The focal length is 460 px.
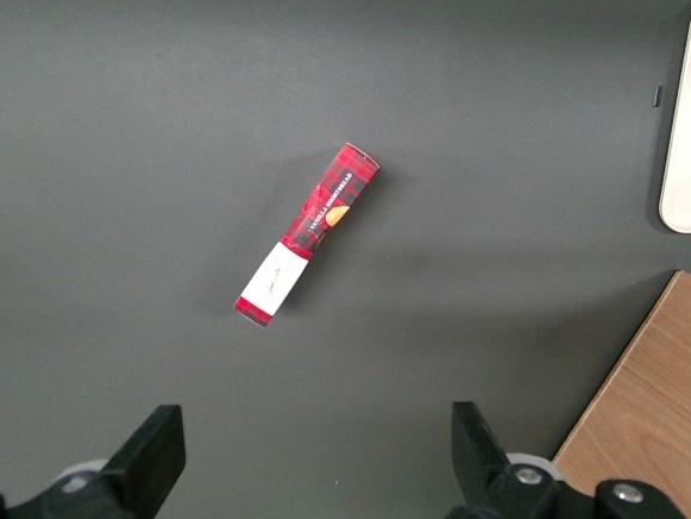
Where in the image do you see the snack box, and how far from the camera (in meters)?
(307,232), 0.476 meters

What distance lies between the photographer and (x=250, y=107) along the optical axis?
52.3 cm

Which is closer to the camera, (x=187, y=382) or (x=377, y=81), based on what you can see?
(x=377, y=81)

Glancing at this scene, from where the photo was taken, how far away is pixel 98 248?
0.56 m

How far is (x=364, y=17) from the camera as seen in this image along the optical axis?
1.641 ft

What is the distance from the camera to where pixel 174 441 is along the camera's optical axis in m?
0.13

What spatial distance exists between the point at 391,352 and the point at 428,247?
0.15 m

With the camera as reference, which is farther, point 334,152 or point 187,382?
point 187,382

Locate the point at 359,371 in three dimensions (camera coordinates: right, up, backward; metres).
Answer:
(0.019, -0.147, -0.603)

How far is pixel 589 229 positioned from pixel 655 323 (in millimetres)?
144

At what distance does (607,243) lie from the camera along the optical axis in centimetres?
56.6

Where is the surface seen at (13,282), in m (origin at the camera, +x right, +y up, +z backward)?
(-0.411, -0.029, -0.570)

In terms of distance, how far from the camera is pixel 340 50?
20.04 inches

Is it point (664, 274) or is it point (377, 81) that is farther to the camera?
point (664, 274)

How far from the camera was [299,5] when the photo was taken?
498 millimetres

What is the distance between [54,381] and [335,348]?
37.3cm

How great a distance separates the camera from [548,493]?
0.09 meters

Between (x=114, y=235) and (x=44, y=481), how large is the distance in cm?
38.4
